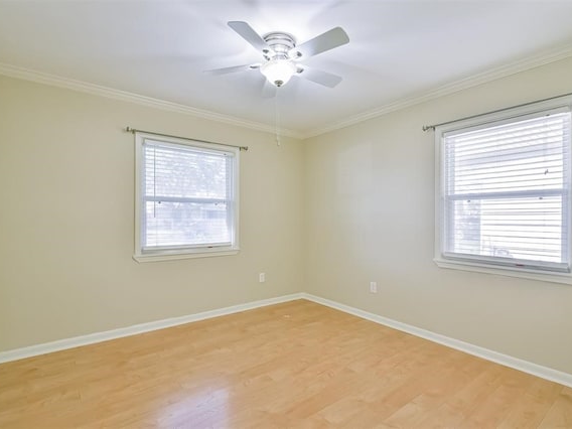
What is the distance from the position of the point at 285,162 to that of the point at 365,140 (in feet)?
3.96

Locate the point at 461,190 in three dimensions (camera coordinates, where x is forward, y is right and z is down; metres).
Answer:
(2.99, 1.65, -0.22)

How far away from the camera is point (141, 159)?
129 inches

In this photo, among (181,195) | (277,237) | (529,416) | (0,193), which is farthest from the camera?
(277,237)

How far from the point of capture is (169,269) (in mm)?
3488

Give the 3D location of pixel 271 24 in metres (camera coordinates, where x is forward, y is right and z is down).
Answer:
(2.04, -0.10, -1.25)

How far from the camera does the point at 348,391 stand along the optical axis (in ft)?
7.33

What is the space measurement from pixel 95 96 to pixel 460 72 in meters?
3.41

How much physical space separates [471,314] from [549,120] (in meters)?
1.73

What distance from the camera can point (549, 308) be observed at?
2474mm

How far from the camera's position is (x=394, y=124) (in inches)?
140

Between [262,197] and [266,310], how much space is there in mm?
1506

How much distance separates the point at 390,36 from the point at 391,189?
1.76m

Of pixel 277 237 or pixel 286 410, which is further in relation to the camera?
pixel 277 237

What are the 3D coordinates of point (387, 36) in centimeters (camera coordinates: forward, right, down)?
(220, 70, -124)

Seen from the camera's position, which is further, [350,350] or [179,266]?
[179,266]

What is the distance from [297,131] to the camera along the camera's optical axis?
463 centimetres

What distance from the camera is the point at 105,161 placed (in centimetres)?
307

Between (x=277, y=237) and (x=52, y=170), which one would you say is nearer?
(x=52, y=170)

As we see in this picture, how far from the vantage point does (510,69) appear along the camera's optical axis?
8.70 ft

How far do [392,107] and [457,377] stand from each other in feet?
8.84

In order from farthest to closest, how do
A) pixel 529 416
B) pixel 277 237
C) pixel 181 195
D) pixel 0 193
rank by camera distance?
pixel 277 237 → pixel 181 195 → pixel 0 193 → pixel 529 416

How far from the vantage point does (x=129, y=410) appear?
1.96m
